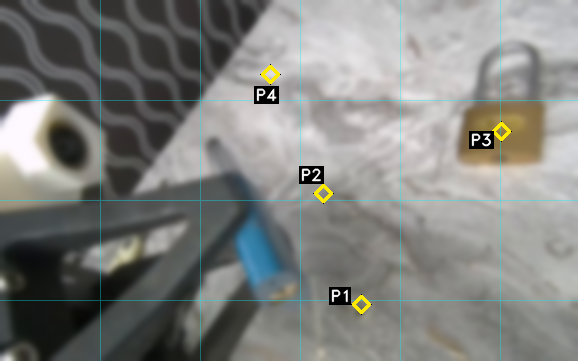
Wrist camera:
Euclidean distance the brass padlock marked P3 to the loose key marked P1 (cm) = 16.0
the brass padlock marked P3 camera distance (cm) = 24.7
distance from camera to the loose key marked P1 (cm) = 24.9
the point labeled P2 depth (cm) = 32.4
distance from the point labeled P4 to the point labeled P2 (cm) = 21.4
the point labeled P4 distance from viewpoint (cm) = 47.6
